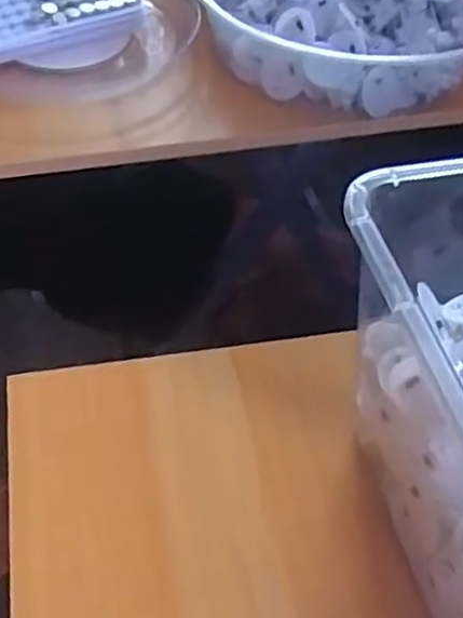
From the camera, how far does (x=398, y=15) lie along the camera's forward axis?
1.874 ft

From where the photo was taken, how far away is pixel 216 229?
886 millimetres

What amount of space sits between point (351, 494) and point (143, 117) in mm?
284

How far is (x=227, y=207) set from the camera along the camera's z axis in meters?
0.875

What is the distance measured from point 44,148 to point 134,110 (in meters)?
0.072

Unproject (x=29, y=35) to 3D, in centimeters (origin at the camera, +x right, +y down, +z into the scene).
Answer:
(-14.8, -20.1, 54.8)

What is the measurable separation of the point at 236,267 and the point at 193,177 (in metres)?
0.128

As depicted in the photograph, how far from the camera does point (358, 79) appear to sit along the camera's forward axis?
0.531 meters

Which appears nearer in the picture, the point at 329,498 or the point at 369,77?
the point at 329,498

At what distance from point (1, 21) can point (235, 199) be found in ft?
1.213

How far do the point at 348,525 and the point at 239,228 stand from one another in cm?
55.0

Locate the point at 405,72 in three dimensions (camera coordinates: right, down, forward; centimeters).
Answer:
(12.2, -16.6, 53.5)

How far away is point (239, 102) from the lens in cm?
54.7

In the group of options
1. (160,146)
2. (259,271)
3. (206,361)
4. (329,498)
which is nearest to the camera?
(329,498)

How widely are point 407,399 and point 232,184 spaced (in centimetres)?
56.6

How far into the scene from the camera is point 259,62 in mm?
544

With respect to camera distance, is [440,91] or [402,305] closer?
[402,305]

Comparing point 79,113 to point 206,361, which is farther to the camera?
point 79,113

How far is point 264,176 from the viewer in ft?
2.798

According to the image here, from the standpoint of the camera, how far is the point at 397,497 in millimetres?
358

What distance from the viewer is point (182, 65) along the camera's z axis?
552 millimetres

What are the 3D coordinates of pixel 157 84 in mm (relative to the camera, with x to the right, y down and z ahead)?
(-52, -158, 532)

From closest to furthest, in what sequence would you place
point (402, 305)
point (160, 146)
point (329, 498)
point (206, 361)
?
point (402, 305) → point (329, 498) → point (206, 361) → point (160, 146)
